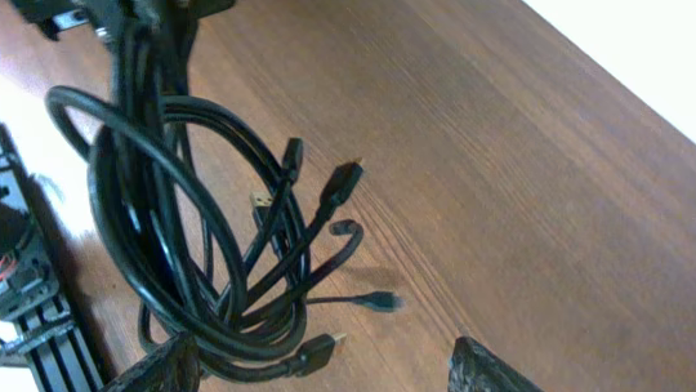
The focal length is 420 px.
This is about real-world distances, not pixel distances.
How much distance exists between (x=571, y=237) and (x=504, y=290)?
0.352 feet

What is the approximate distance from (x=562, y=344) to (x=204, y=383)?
15.12 inches

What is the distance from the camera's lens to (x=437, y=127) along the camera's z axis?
0.562m

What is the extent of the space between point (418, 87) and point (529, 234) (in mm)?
243

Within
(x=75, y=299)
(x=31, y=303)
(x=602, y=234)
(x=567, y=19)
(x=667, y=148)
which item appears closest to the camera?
(x=31, y=303)

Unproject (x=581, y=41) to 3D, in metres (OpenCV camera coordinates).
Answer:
(0.335, -0.221, 0.617)

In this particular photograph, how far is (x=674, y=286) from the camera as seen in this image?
0.481 meters

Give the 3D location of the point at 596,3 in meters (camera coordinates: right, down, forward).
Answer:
(0.327, -0.255, 0.570)

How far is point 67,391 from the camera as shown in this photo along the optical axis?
1.333 feet

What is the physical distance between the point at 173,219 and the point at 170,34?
0.088 meters

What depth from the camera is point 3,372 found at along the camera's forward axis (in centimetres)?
42.9

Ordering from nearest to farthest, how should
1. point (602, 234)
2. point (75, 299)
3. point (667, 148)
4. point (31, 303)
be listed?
point (31, 303) → point (75, 299) → point (602, 234) → point (667, 148)

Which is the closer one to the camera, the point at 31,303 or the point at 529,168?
the point at 31,303

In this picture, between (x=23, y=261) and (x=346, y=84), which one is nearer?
(x=23, y=261)

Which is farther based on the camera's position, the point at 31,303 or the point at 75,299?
the point at 75,299

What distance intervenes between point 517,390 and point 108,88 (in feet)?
2.160

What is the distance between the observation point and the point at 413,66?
1.974 ft

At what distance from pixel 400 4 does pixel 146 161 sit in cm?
60.0

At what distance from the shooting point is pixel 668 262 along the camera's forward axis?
49.3 centimetres

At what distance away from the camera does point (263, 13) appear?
2.103 ft

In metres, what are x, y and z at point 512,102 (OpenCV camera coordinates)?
(0.222, -0.126, 0.579)

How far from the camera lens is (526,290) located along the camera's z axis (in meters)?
0.476

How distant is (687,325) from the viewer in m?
0.464
